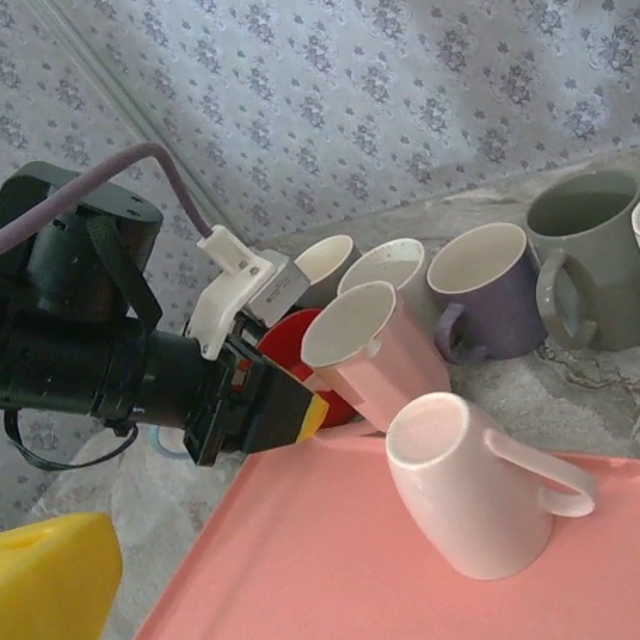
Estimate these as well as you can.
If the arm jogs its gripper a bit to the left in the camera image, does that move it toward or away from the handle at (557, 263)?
away from
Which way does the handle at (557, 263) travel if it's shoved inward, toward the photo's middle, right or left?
left
